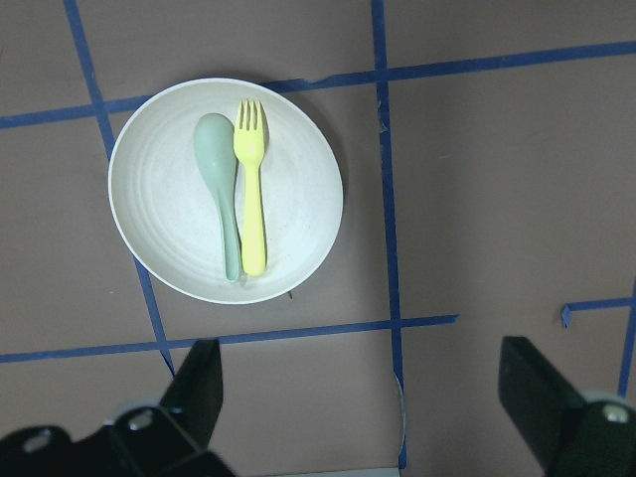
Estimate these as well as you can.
From where the picture was taken, point [450, 345] is about 0.478 m away.
From the viewpoint of this photo, point [244, 209] is 0.416 m away.
Point [430, 133] is at a depth of 0.402 m.
The image puts point [32, 158] at a depth of 0.409 m.
The Euclidean distance from point [244, 209] to point [450, 345] measures 0.250 m.
The range from the camera to point [330, 35] is 0.375 m.
The depth of point [67, 180] is 0.417 m.
